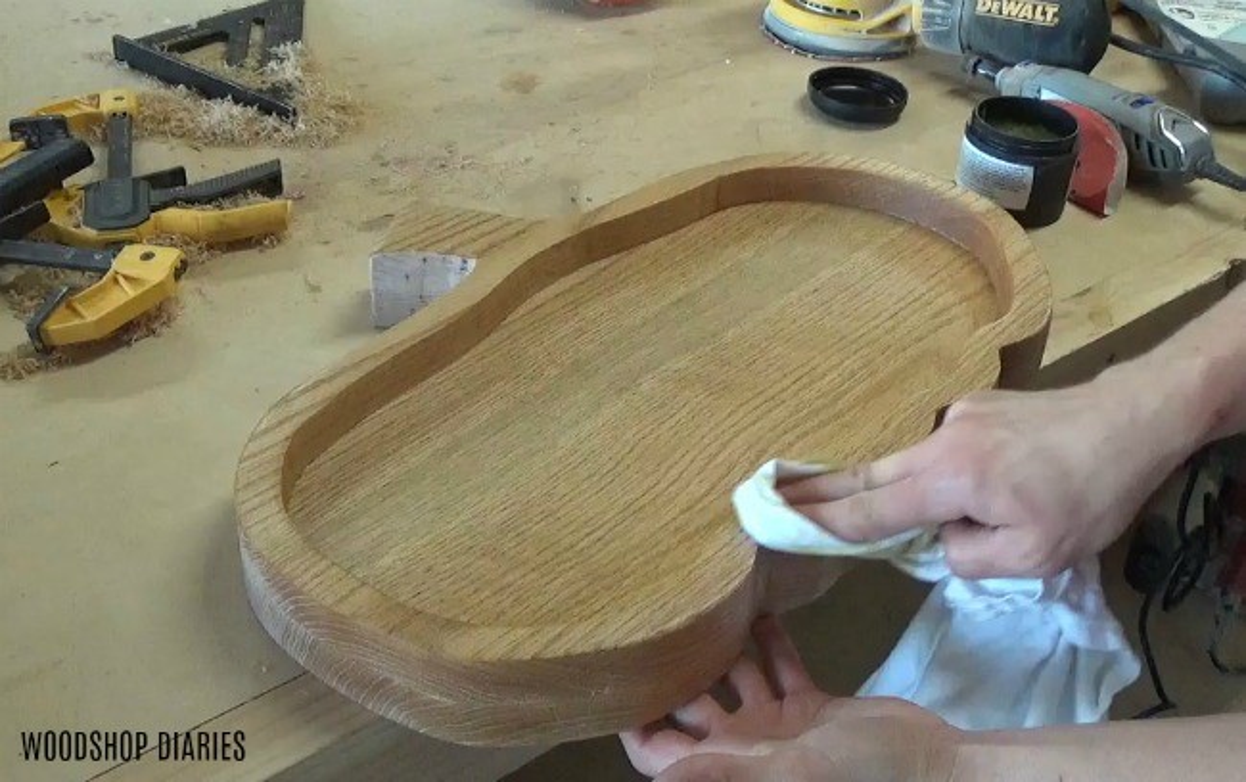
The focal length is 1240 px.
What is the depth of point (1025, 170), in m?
0.922
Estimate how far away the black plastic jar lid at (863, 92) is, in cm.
108.6
